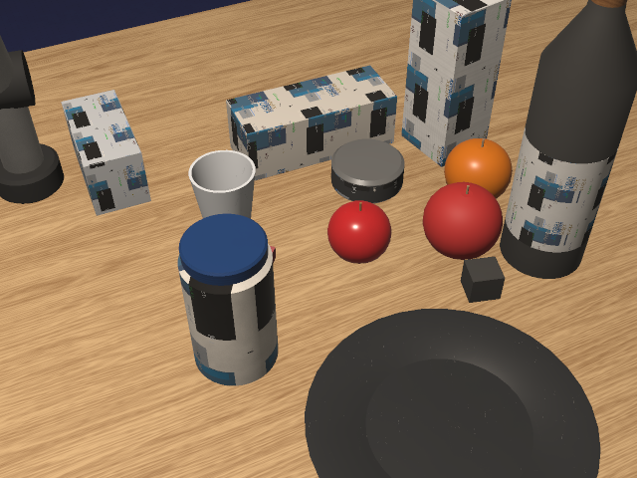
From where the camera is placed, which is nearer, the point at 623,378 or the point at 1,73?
the point at 623,378

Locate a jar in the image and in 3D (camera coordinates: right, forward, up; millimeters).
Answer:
[229,298], at (-73, 657, -48)

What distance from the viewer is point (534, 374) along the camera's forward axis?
29.27 inches

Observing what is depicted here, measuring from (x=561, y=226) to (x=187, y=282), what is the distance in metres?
0.373

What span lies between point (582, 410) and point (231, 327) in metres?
0.319

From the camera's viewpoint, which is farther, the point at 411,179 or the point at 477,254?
the point at 411,179

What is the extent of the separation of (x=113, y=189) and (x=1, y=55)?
0.614 feet

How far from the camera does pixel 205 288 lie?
0.654 metres

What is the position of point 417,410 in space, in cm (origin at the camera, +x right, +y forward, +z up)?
(8.9, 72.4, -15.4)

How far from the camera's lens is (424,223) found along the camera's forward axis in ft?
2.771

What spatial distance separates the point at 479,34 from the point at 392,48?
0.314 m

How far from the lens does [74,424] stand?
720 millimetres

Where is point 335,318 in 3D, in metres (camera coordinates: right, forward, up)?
(0.017, 0.807, -0.079)

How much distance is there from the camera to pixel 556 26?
1.211 metres

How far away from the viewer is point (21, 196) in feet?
3.010

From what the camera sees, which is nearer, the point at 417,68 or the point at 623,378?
the point at 623,378

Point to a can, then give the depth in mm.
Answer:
(367, 170), 916 mm

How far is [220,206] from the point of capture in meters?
0.839

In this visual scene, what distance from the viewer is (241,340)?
69.7 cm
